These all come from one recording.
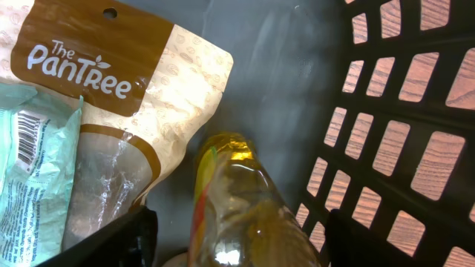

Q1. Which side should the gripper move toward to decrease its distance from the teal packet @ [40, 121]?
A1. left

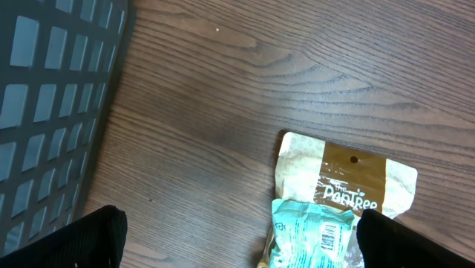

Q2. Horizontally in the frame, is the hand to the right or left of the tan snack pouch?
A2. left

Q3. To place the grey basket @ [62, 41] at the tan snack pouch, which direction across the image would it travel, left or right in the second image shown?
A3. right

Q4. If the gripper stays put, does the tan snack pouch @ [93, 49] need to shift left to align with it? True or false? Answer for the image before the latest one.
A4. false

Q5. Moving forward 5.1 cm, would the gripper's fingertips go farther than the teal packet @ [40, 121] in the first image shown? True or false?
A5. true

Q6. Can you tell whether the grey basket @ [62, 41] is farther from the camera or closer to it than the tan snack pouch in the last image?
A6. closer

